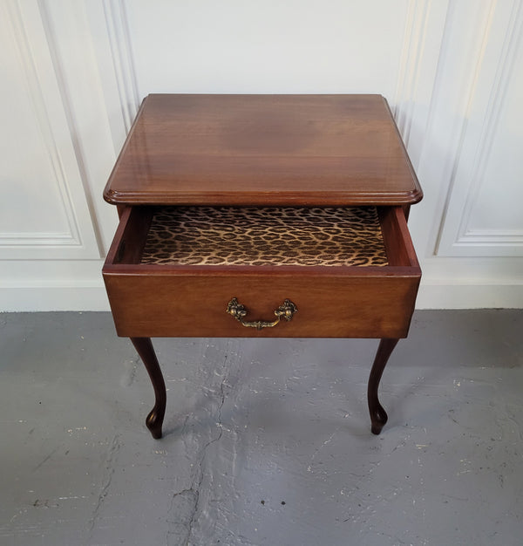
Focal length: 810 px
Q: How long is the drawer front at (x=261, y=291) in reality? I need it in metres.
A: My estimate is 0.49 m.
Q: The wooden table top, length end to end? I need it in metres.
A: It's 0.49 m long.
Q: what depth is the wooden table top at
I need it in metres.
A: Around 1.39 m.
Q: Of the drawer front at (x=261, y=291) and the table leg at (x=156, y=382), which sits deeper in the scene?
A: That's the table leg.
